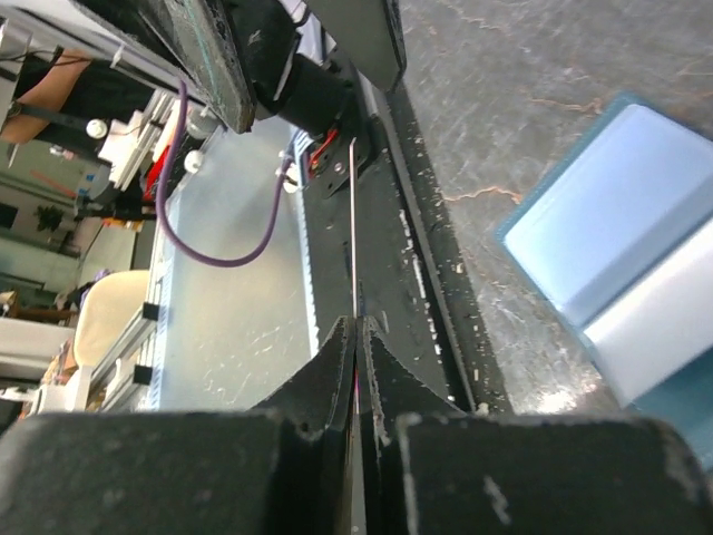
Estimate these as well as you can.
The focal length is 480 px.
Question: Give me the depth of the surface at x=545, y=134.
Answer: Roughly 28.8 centimeters

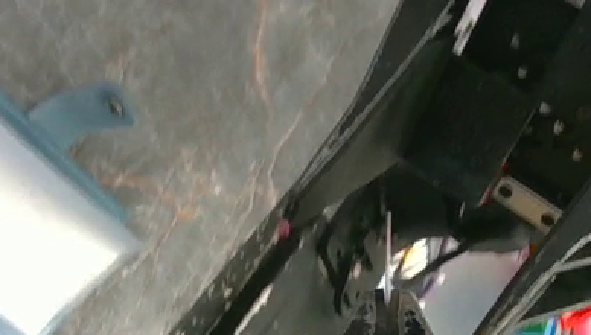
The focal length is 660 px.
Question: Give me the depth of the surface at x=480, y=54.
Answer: Roughly 24.3 centimeters

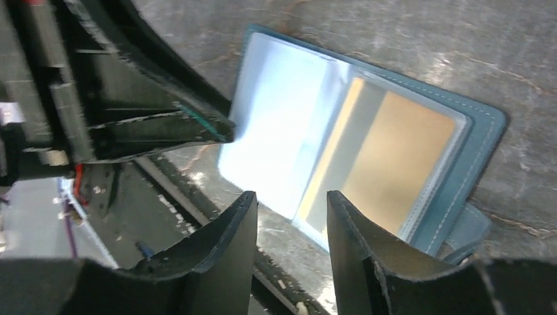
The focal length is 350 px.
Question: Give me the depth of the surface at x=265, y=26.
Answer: Roughly 22.0 centimeters

